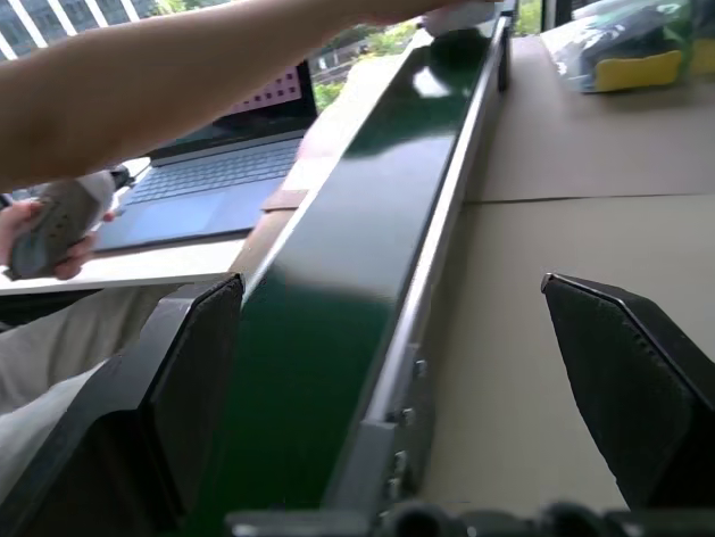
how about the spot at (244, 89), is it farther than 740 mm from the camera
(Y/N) N
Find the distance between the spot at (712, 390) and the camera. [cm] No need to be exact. 6 cm
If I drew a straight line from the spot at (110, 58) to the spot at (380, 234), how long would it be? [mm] 212 mm
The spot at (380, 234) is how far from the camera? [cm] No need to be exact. 23 cm
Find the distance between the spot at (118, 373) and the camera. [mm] 65 mm
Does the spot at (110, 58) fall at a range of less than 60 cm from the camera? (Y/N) Y
